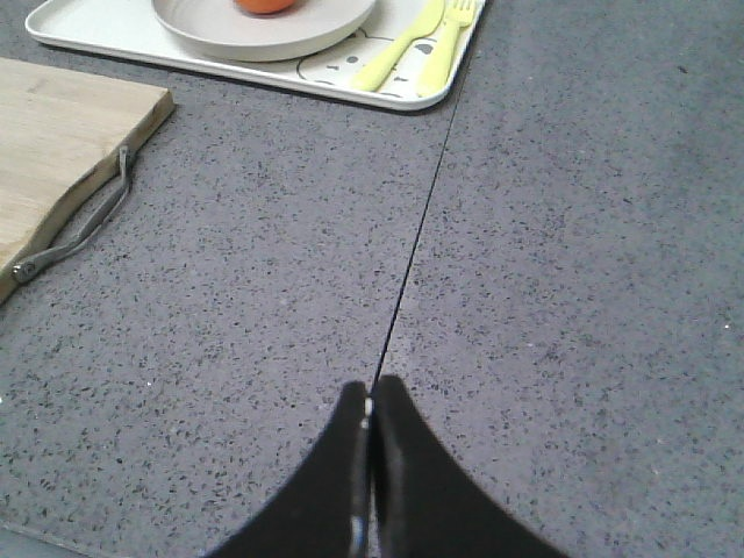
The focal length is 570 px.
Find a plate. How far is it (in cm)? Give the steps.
Location: (215, 28)
Opposite edges: (169, 30), (353, 30)
Apparent span = 353 - 169 = 184 px
Actual span ≈ 14.8 cm
Depth = focal length · actual span / apparent span = 570 · 14.8 / 184 = 45.8 cm
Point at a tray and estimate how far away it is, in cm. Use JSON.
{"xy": [114, 28], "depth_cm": 50.9}
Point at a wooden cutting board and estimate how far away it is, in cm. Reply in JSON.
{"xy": [65, 121], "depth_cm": 40.4}
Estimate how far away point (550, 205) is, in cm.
37.1
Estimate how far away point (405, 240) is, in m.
0.352
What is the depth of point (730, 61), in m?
0.477
